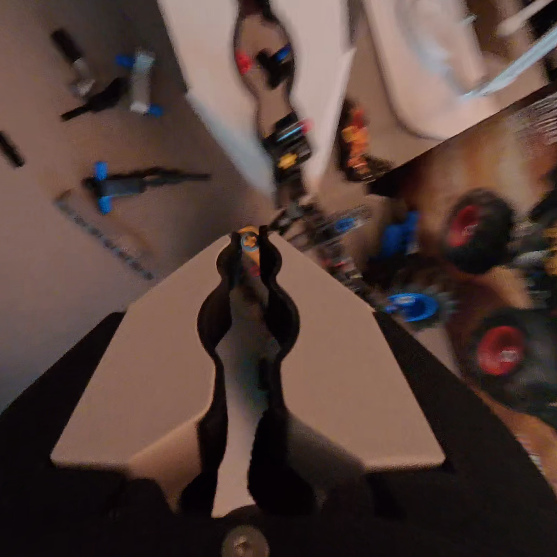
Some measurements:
### Which is closer to the camera if you compare pixel 33,134 and pixel 537,352?
pixel 33,134

### Looking from the camera, how much further away is pixel 463,38 than pixel 530,294?
17.8cm

### Pixel 38,56 and pixel 442,337: which one is nearer to the camera?
pixel 38,56

### For this image, determine the depth of pixel 237,413.
20.3cm

### Estimate the true distance between pixel 530,294 and pixel 537,352.
3.7cm

